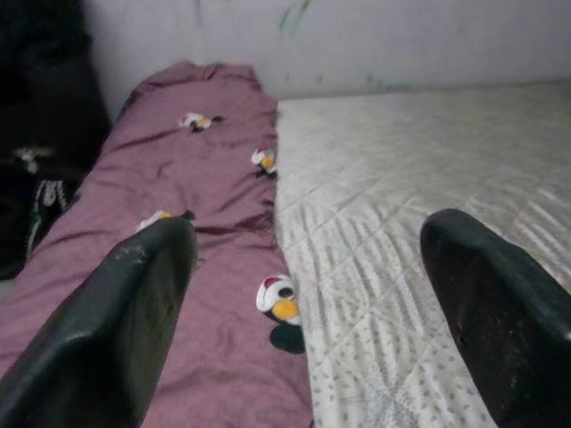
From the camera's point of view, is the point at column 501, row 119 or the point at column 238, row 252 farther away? The point at column 501, row 119
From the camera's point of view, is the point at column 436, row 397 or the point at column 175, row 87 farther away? The point at column 175, row 87
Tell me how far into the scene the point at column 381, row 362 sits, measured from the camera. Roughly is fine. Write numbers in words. Forty-eight centimetres
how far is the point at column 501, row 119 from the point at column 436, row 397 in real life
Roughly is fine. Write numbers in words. Ninety-seven centimetres
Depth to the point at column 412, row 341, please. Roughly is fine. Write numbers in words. Fifty centimetres
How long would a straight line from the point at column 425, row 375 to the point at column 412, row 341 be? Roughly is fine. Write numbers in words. Five centimetres
